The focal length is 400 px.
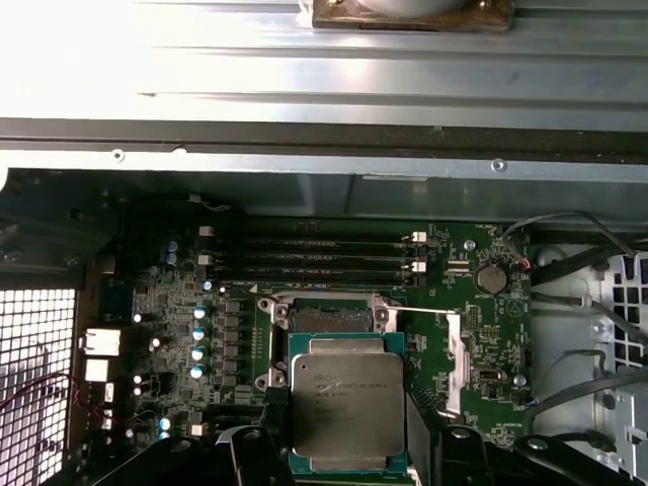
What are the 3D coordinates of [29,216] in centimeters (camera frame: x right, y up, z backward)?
(-13.2, 1.5, -17.8)

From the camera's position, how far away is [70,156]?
0.145 meters

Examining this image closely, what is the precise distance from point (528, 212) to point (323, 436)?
18.6 centimetres

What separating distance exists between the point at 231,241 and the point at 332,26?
0.630 ft

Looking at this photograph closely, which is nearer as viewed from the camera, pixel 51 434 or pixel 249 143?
pixel 249 143

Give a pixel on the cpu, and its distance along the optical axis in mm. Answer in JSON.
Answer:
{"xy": [346, 400], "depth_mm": 149}

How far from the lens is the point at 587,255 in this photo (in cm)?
29.2

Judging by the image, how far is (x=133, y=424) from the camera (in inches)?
10.92

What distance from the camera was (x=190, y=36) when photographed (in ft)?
1.065

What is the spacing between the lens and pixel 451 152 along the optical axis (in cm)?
14.3

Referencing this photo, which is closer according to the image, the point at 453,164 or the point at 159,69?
the point at 453,164

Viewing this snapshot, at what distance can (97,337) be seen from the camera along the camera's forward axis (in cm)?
25.9

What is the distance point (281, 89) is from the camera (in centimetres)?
32.0

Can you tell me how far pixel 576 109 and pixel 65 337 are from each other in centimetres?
40.4

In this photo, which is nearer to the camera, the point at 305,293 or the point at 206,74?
the point at 305,293

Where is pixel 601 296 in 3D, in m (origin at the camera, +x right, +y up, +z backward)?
(0.210, -0.036, -0.299)

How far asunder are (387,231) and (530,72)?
17.8 cm

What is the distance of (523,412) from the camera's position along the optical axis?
0.911 ft
